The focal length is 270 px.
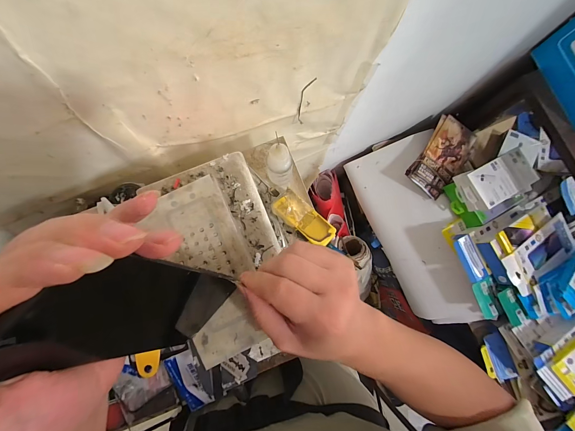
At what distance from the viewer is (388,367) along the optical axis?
253 mm

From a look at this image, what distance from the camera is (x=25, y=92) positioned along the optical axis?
254 mm

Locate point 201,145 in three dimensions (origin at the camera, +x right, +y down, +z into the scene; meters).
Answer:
(-0.150, -0.122, 0.467)

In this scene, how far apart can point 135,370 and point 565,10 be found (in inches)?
36.60

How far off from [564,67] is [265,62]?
65.4 centimetres

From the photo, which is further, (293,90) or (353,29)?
(293,90)

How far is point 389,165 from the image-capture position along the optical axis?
0.831 meters

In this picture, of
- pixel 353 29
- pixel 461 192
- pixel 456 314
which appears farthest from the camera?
pixel 456 314

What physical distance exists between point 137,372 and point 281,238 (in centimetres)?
24.8

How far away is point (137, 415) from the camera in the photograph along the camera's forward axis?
1.152ft

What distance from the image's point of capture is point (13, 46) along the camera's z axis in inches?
8.38

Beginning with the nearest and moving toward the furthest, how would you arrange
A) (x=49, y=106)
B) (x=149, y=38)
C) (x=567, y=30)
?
(x=149, y=38) < (x=49, y=106) < (x=567, y=30)

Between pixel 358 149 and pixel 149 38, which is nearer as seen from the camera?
pixel 149 38

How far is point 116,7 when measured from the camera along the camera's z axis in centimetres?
21.9

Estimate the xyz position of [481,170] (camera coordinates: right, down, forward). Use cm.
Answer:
(50.7, -11.9, 69.8)

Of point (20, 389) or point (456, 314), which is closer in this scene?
point (20, 389)

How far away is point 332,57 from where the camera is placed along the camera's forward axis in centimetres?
37.5

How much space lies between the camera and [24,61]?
0.227 meters

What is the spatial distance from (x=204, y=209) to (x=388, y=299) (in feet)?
3.698

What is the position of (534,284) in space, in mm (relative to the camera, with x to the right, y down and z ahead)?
(639, 178, 691)

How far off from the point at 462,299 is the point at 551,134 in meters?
0.486

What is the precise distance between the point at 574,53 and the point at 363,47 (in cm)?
49.8

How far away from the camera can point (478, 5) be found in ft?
1.709
